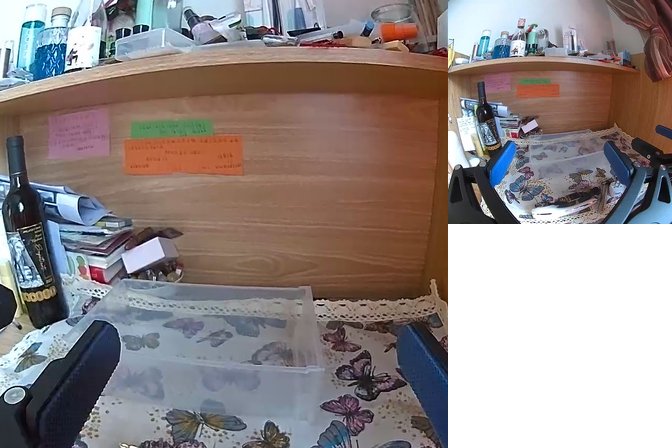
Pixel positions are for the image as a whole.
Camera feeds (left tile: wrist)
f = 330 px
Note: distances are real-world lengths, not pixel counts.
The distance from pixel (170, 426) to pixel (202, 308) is 0.23 m.
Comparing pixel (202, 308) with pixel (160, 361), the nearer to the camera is pixel (160, 361).
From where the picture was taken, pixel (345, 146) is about 0.47 m away.
